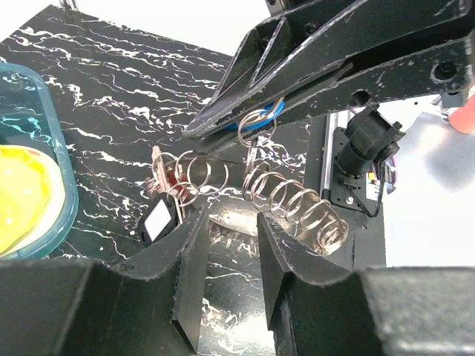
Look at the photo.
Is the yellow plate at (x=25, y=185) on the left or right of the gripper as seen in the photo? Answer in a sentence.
The yellow plate at (x=25, y=185) is positioned to the gripper's left.
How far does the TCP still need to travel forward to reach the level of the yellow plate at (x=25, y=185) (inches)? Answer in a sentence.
Along the gripper's pointing direction, the yellow plate at (x=25, y=185) lies ahead of the fingertips by 8 in.
